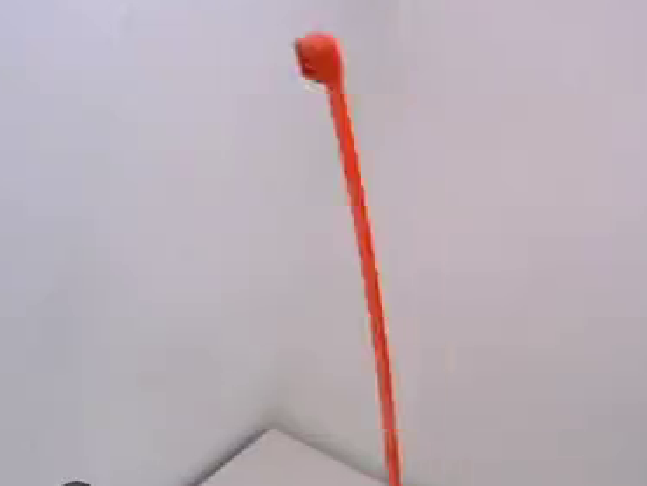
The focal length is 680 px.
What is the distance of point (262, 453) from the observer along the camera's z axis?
1.01 m

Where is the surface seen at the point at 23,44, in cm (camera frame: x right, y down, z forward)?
(-18.3, -12.2, 45.7)

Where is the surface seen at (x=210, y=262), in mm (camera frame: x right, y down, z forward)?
(-118, 21, 753)

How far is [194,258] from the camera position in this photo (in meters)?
0.72

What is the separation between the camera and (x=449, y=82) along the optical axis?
0.90 m

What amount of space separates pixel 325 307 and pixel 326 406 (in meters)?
0.16

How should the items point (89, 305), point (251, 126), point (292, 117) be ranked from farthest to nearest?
1. point (292, 117)
2. point (251, 126)
3. point (89, 305)

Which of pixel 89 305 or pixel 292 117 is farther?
pixel 292 117

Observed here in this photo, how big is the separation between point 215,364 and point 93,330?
9.79 inches

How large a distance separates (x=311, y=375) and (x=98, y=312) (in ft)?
1.61

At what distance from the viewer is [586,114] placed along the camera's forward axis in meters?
0.82

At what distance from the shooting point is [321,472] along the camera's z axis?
1007mm

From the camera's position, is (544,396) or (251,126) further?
(544,396)

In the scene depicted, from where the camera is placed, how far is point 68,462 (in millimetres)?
663

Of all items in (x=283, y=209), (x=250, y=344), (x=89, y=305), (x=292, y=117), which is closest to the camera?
(x=89, y=305)

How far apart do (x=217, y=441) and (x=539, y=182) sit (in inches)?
21.67

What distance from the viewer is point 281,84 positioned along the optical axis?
29.45 inches

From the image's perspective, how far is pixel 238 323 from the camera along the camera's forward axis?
0.86 metres

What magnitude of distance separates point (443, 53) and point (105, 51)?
50.6 cm

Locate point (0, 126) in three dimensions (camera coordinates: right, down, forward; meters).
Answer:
(-0.200, -0.073, 0.465)

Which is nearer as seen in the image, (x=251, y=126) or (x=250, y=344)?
(x=251, y=126)

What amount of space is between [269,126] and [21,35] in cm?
33.0

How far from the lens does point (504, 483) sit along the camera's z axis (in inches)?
37.09
